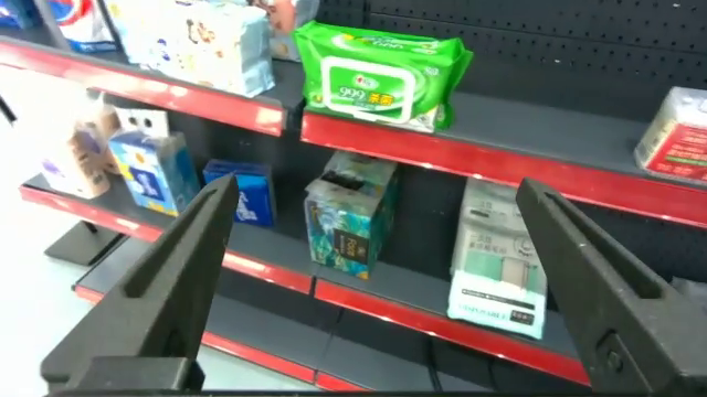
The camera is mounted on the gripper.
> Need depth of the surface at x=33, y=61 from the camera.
60.9 centimeters
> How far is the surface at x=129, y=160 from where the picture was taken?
76.6 centimeters
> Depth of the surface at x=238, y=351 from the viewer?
97.3 centimeters
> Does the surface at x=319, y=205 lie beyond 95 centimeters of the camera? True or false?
False
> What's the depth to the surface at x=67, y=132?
78.8 centimeters
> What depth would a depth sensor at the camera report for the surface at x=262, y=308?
104.5 centimeters
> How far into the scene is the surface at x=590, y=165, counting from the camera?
42.6 centimeters
